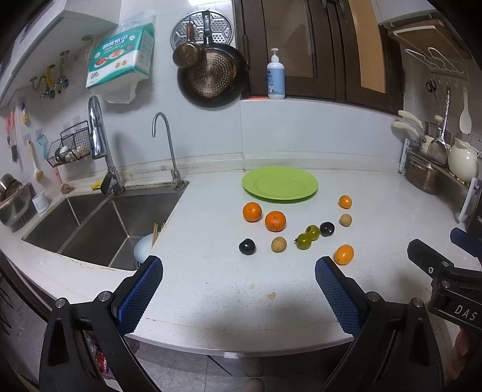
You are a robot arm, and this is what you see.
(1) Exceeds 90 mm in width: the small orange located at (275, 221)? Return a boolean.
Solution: False
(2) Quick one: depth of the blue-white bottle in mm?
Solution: 477
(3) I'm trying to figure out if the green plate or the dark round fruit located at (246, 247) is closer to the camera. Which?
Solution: dark round fruit
